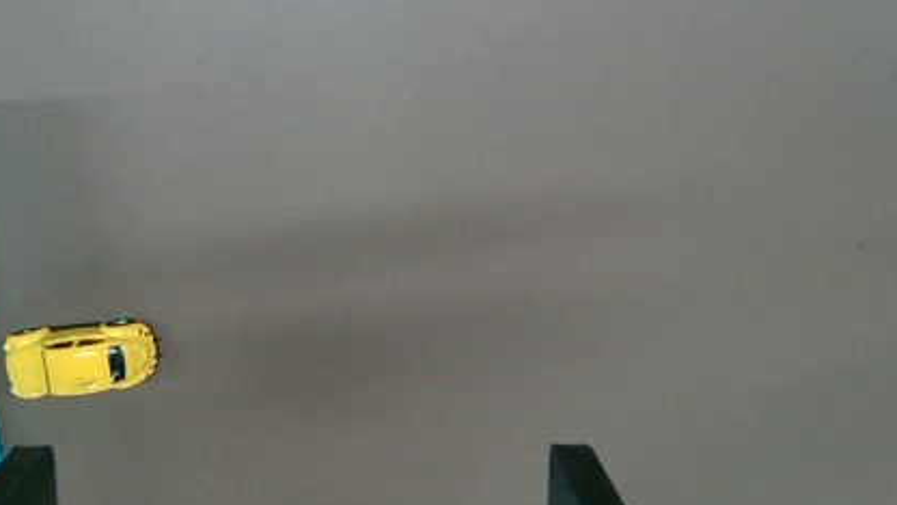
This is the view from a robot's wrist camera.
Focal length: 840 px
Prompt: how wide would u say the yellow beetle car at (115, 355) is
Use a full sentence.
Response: The physical width of the yellow beetle car at (115, 355) comes out to 1.9 inches.

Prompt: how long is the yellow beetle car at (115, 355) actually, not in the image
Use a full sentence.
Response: The longest visible dimension of the yellow beetle car at (115, 355) is 4.2 inches.

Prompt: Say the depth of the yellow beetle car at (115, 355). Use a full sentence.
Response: The depth of the yellow beetle car at (115, 355) is 22.7 inches.

